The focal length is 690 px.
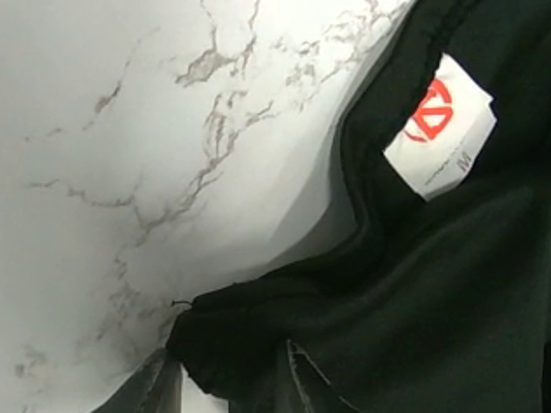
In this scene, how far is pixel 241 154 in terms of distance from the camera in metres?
0.151

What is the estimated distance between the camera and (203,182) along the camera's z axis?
14.7 centimetres

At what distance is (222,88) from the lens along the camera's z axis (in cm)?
14.6

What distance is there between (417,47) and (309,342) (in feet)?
0.243

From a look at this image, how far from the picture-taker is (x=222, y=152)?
0.148m

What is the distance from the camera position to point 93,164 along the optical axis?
0.134m

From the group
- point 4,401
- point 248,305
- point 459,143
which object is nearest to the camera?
point 4,401

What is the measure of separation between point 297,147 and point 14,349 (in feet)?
0.247

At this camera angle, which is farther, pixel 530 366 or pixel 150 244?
pixel 530 366

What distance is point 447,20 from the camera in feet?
0.563

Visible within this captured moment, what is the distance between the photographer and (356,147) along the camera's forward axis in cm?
16.4

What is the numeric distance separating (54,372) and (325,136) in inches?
3.15

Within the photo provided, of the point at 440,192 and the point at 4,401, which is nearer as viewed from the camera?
the point at 4,401

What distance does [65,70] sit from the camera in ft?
0.420

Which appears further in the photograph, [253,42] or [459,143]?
[459,143]

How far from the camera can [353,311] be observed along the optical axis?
0.532ft

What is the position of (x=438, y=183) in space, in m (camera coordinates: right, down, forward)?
(0.041, -0.005, 0.177)

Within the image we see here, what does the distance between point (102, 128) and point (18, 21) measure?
0.024m

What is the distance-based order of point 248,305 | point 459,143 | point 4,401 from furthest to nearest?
point 459,143 → point 248,305 → point 4,401

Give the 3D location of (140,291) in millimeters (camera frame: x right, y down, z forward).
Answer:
(-29, 18, 143)

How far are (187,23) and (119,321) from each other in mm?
62

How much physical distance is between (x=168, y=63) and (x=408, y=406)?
10.4 cm

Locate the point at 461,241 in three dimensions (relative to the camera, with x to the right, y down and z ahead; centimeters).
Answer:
(4.6, 0.9, 17.2)
